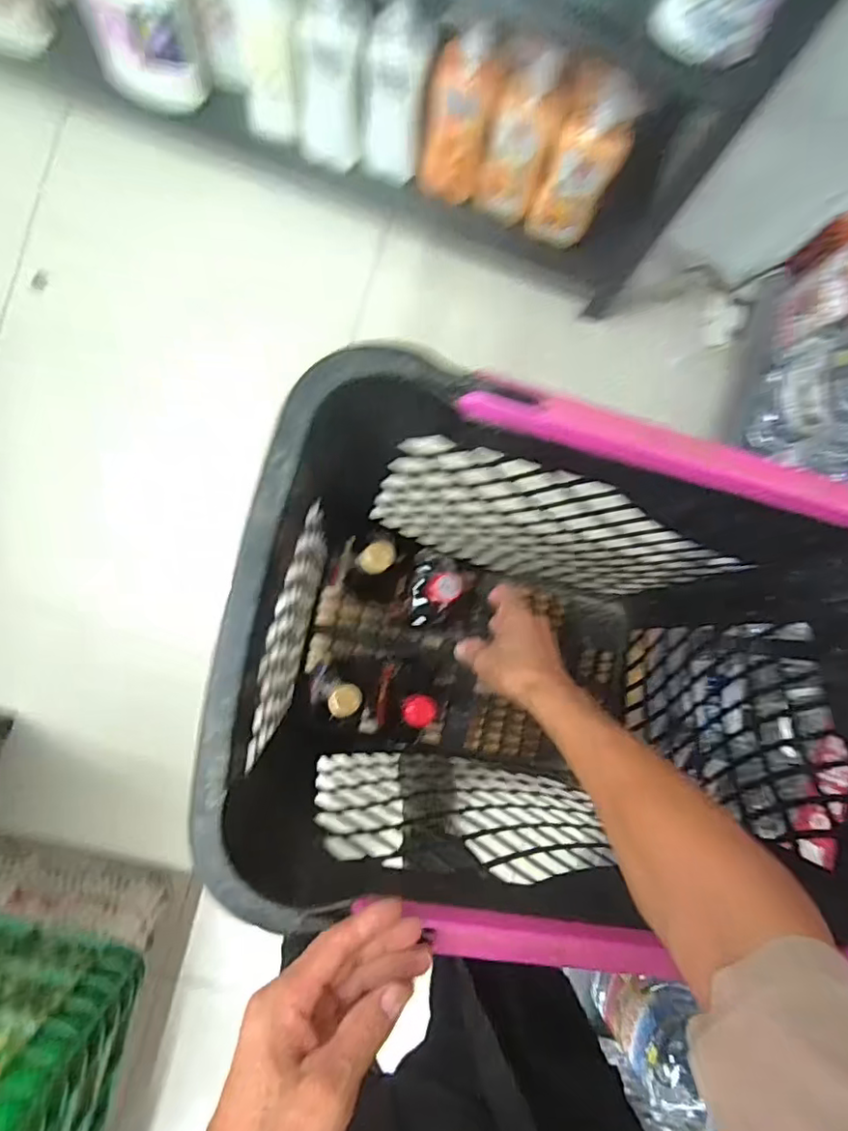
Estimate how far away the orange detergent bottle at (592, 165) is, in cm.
92.8
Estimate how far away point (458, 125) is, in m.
0.85
